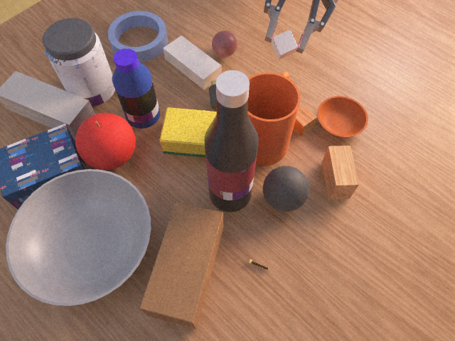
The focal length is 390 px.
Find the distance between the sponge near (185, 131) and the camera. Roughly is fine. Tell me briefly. The sponge near (185, 131) is at a depth of 0.56 m.
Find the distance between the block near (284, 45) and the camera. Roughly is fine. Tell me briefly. The block near (284, 45) is at a depth of 0.57 m.
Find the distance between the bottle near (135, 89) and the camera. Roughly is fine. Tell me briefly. The bottle near (135, 89) is at a depth of 0.53 m.
